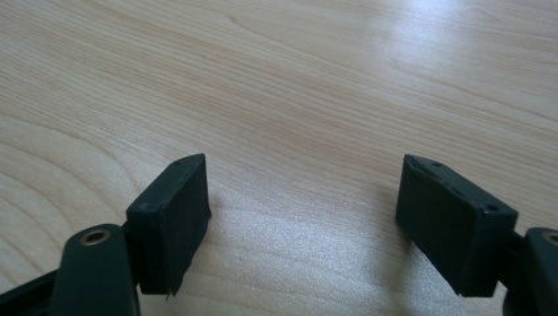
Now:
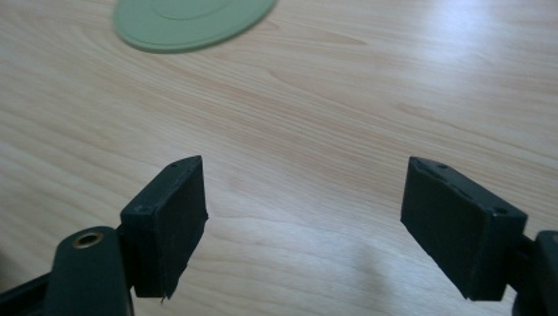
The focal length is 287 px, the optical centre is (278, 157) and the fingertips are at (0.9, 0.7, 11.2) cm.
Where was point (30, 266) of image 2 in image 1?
out of view
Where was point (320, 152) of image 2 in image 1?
[292, 116]
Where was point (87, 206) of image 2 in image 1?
out of view
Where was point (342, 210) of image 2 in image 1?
[323, 192]
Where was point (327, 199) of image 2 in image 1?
[301, 177]
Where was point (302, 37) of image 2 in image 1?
out of view
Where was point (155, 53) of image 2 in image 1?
out of view
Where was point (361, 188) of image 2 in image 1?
[346, 164]
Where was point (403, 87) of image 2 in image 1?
[398, 42]
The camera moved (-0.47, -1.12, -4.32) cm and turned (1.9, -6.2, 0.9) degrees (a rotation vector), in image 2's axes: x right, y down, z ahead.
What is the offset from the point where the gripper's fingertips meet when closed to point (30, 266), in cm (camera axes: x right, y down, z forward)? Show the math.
Match in image 1: out of view, so can't triangulate
Depth ≈ 15.3 cm
Right of the camera ≈ -13.4 cm
Down from the camera ≈ 5.8 cm
Offset = (right, down, depth) - fingertips = (-13.4, 5.8, 15.3) - (0.9, 0.7, 11.2) = (-14.3, 5.1, 4.1) cm
Is that point where the fingertips would close? no
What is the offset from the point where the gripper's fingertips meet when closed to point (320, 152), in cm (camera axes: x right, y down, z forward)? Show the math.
Match in image 1: (292, 116)
Lens distortion: small
Without the rotation = (292, 116) rotated by (-1.9, 6.2, -0.9) degrees = (323, 125)
Disparity in y = 125 - 152 = -27 px
Pixels from centre = 125 - 157 = -32 px
Depth = (focal length × move down - pixels from centre × move ahead) / disparity = (287 × (-1.12) - (-32) × (-4.32)) / (-27) = (-321.44 - 138.24) / (-27) = -459.68 / (-27) = 17.0 cm
Right of the camera = (x - centre x) × depth / focal length = (320 - 278) × 17.0 / 287 = 2.5 cm
Down from the camera = (y - centre y) × depth / focal length = (152 - 157) × 17.0 / 287 = -0.3 cm
Offset = (right, down, depth) - fingertips = (2.5, -0.3, 17.0) - (0.9, 0.7, 11.2) = (1.6, -1.0, 5.8) cm
Is that point where the fingertips would close? no
